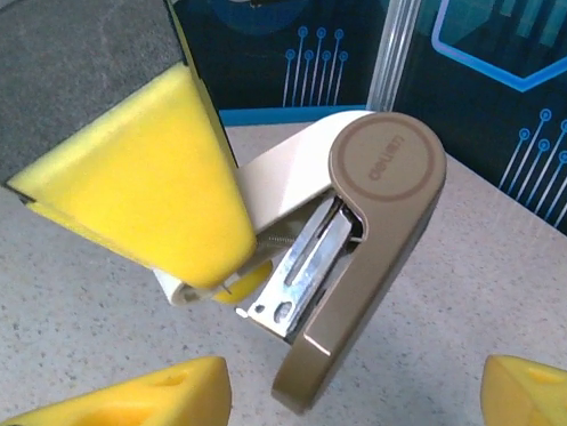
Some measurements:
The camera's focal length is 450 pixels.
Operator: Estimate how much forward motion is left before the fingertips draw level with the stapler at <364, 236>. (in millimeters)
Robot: 11 millimeters
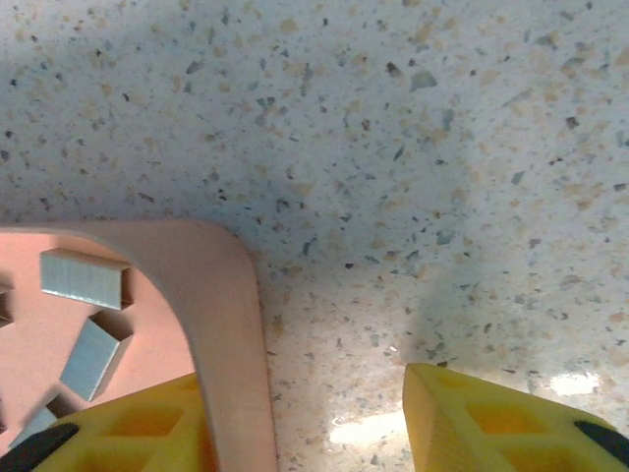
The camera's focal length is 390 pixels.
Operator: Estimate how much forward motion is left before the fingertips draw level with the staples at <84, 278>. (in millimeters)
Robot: 24 millimeters
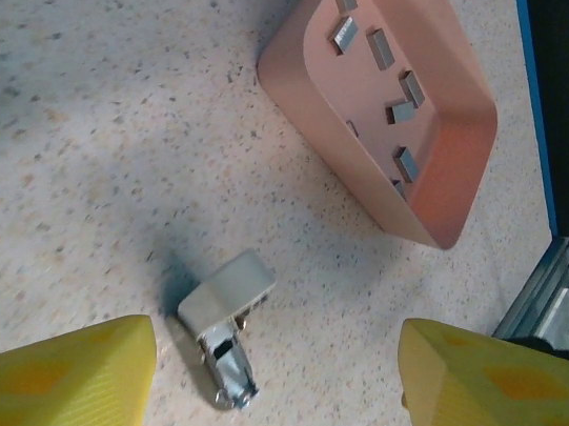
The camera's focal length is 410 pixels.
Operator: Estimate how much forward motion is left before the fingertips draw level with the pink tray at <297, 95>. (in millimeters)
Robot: 135 millimeters
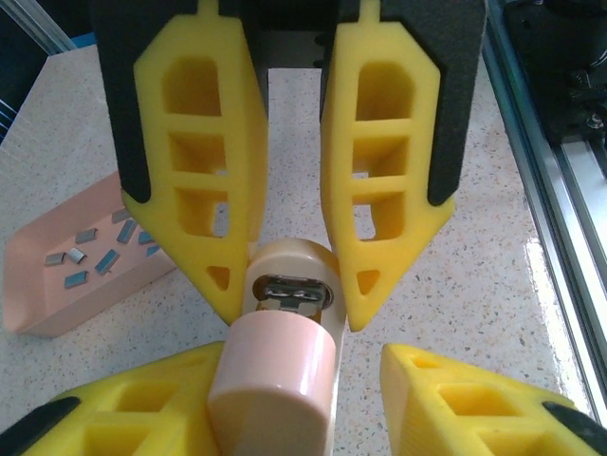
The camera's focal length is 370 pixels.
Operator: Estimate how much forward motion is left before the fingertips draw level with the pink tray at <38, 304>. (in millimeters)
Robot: 238 millimeters
